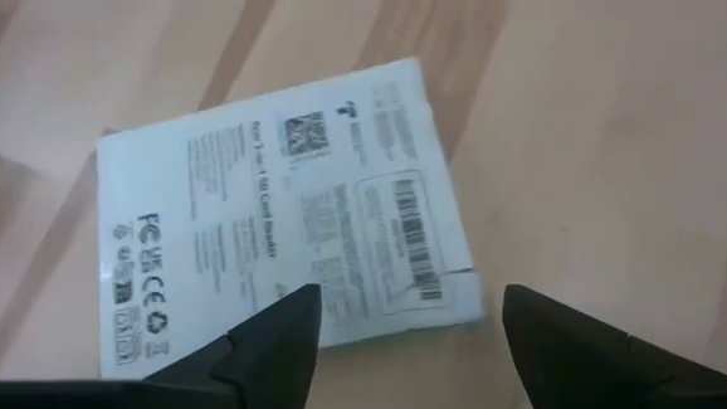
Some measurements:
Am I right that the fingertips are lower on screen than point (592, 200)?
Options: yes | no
yes
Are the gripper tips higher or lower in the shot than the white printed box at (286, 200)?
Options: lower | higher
lower
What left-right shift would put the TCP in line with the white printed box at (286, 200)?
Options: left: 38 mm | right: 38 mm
left: 38 mm
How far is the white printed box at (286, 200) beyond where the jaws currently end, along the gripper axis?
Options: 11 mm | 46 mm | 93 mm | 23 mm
23 mm
